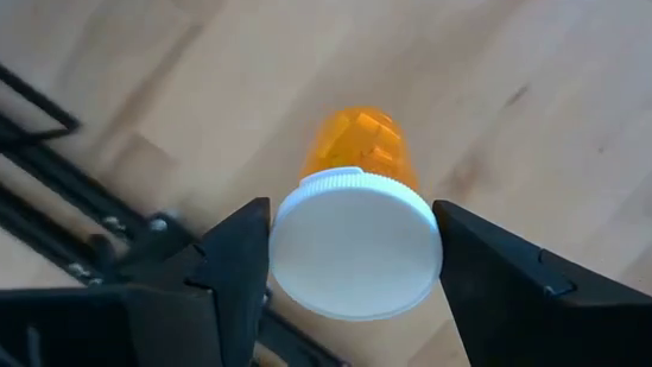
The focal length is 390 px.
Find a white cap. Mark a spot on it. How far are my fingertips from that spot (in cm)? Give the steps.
Where the fingertips would meet: at (355, 223), depth ≈ 11.0 cm
White cap: at (356, 244), depth ≈ 9.4 cm
Forward = object depth - fingertip depth = 9.4 - 11.0 = -1.6 cm
Right of the fingertips ≈ -0.1 cm
Down from the fingertips ≈ 0.2 cm
Distance = sqrt(forward^2 + right^2 + down^2) = sqrt((-1.6)^2 + (-0.1)^2 + 0.2^2) = 1.6 cm
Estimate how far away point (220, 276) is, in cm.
6.7
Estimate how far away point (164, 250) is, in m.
0.315
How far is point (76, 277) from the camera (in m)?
0.325
